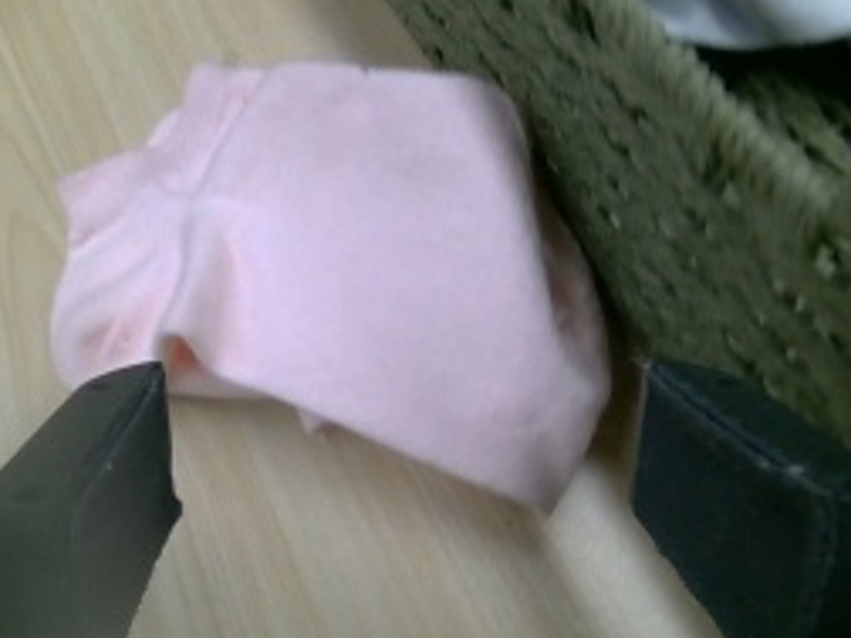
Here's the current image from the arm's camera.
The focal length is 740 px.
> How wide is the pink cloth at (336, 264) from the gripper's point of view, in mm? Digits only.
79
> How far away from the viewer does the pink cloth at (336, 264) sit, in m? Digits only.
0.161
